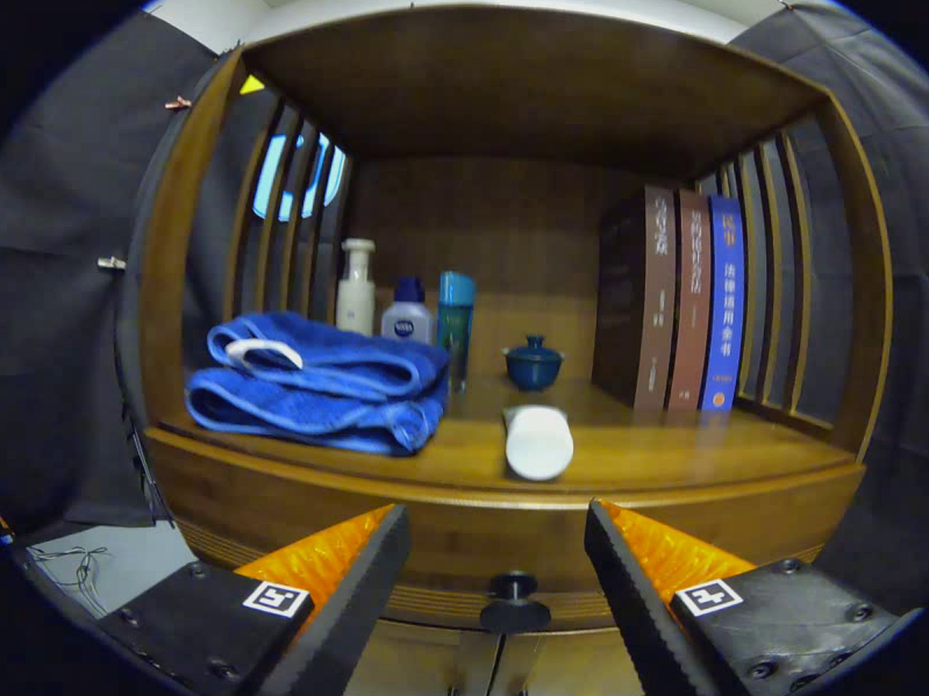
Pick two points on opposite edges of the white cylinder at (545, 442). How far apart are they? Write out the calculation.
True size ≈ 3.6 cm
Opposite edges: (505, 442), (573, 442)
Size in the image = 573 − 505 = 68 px
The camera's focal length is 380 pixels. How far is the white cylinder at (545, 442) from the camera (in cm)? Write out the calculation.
Distance = focal length × true size / size in the image = 380 × 3.6 / 68 = 20.1 cm
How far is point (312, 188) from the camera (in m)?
0.394
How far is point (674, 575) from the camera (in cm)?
7.9
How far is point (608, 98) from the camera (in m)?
0.292
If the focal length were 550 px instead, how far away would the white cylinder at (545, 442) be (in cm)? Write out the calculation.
Distance = focal length × true size / size in the image = 550 × 3.6 / 68 = 29.1 cm
